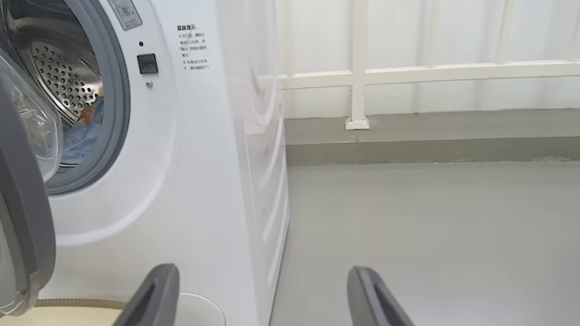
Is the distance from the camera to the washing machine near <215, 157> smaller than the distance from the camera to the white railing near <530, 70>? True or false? True
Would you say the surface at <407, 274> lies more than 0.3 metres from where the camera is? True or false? True
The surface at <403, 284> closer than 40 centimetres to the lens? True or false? False
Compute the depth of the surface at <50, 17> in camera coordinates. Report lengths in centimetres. Roughly 70.6 centimetres from the viewpoint.
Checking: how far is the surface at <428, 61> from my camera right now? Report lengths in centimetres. The surface at <428, 61> sits about 121.0 centimetres away.
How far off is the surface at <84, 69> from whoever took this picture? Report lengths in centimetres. 74.3 centimetres from the camera.
